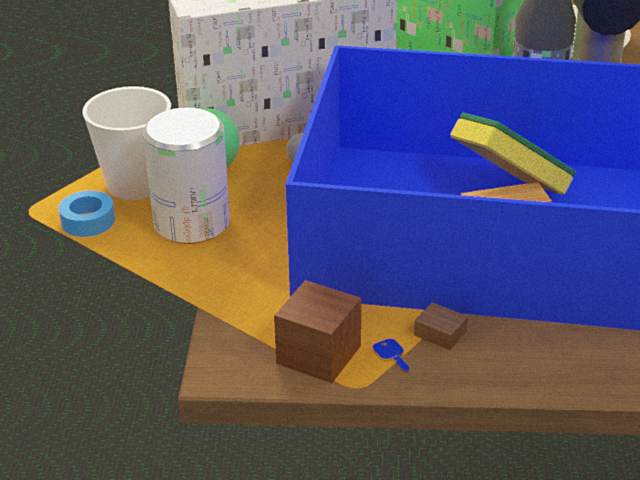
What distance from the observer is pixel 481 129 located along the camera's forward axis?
1125mm

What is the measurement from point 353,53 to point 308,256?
264 mm

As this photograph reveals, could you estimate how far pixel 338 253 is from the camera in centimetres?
104.1

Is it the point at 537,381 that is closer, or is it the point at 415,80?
the point at 537,381

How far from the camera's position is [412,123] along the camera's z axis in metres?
1.25

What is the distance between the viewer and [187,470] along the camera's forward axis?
2.09 m

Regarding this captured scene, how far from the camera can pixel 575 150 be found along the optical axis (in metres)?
1.23

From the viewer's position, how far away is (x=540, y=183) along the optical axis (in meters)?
1.16

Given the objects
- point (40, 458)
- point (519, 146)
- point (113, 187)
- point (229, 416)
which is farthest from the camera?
point (40, 458)

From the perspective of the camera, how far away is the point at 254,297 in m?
1.08

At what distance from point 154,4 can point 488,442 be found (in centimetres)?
202.0

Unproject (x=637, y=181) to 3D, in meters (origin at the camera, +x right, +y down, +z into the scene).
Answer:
(0.320, -0.059, 1.218)

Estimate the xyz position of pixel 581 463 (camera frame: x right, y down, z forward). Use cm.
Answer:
(45.3, 38.7, 209.2)

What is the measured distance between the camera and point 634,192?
1202mm

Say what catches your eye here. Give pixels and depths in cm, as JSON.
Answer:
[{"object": "cup", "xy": [123, 143], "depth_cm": 115.9}, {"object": "sponge", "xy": [512, 153], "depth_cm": 112.1}]

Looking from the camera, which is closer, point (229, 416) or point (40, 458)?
point (229, 416)

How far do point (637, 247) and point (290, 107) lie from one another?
1.441 ft

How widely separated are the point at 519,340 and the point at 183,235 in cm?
33.0
